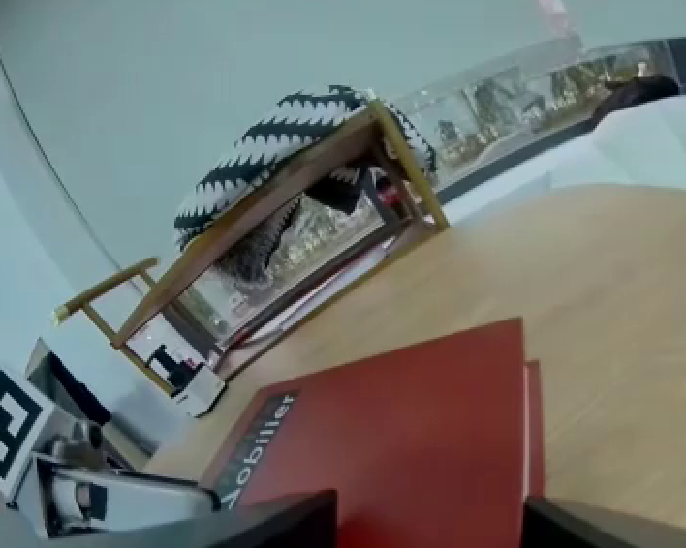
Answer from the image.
Farther one, pixel [681, 229] or the wooden rack at [250, 212]? Answer: the wooden rack at [250, 212]
Measure how much further back pixel [192, 128] is relative to pixel [307, 117]. Answer: 47.6 centimetres
